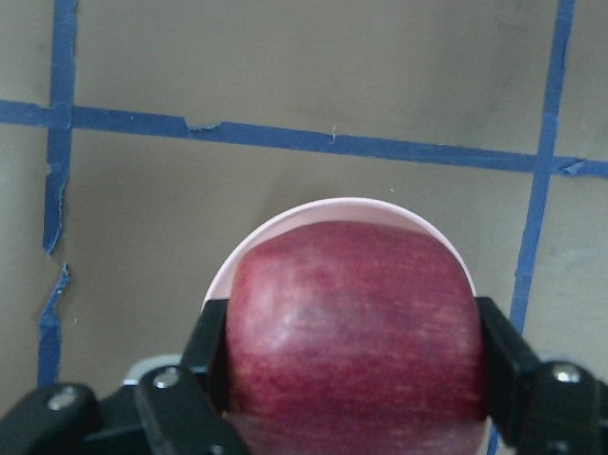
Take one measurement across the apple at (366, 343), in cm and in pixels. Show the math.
Real size ≈ 6.4 cm
Endpoints: (227, 343), (482, 343)
Size in pixels = 482 − 227 = 255 px
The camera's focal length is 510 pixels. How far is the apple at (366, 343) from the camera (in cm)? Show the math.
Depth = focal length × real size ÷ size in pixels = 510 × 6.4 ÷ 255 = 12.8 cm
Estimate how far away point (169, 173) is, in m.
0.243
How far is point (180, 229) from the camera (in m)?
0.248
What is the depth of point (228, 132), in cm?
24.5
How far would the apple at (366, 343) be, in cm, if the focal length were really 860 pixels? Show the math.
Depth = focal length × real size ÷ size in pixels = 860 × 6.4 ÷ 255 = 21.6 cm
